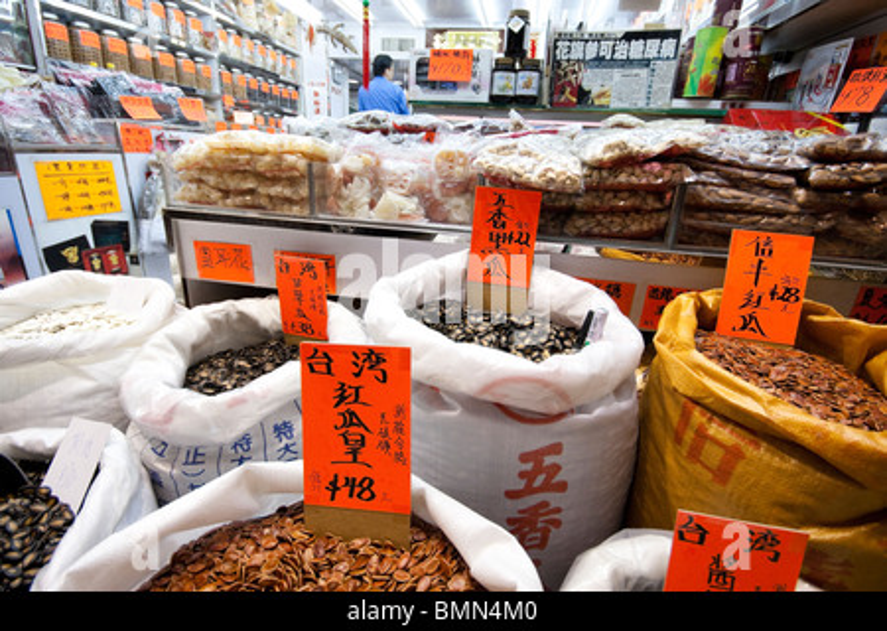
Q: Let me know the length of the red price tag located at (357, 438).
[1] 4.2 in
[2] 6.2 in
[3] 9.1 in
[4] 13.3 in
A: [3]
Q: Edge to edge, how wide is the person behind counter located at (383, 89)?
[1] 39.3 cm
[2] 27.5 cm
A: [1]
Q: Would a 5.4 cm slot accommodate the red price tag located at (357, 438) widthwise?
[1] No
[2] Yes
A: [1]
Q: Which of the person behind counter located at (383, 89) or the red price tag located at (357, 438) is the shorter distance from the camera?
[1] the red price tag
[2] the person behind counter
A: [1]
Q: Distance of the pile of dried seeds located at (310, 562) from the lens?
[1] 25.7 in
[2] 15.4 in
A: [1]
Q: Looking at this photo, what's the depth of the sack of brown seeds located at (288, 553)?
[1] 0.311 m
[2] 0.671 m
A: [2]
